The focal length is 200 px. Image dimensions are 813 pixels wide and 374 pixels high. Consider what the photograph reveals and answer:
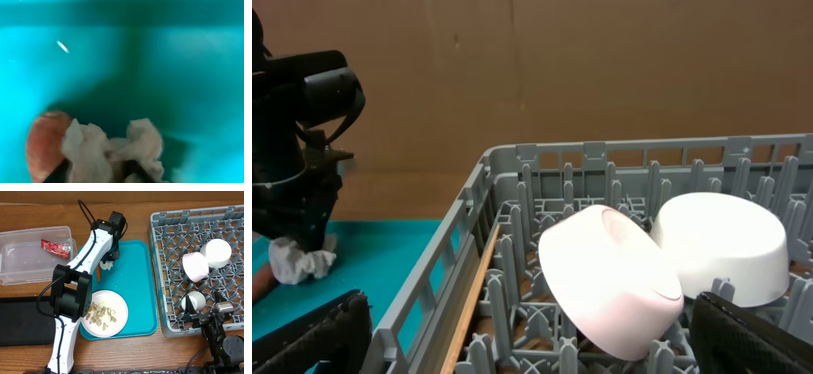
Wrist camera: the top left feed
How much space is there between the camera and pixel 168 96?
0.104 metres

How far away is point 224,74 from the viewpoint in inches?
3.88

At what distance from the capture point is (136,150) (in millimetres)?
89

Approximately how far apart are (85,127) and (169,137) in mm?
47

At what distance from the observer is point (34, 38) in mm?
104

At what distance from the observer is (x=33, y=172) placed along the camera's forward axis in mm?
98

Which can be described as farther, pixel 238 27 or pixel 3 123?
pixel 3 123

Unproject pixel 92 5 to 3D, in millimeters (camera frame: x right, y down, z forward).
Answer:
(-13, -37, 87)

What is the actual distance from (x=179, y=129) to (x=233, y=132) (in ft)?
0.084

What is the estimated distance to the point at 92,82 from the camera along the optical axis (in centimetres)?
10.6

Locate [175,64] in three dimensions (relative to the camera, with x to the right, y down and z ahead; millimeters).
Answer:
(25, -13, 100)

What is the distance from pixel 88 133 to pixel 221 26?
0.075 metres

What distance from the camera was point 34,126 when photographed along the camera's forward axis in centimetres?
10.1

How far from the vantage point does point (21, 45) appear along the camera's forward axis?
0.105 meters

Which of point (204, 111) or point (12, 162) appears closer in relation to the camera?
point (204, 111)

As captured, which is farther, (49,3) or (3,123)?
(3,123)

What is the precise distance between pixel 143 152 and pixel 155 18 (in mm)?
61

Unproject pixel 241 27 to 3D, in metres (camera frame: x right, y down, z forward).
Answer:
(0.051, -0.028, 0.093)

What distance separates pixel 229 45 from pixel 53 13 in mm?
82

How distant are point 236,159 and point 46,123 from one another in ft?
0.326

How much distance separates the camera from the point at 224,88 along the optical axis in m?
0.100
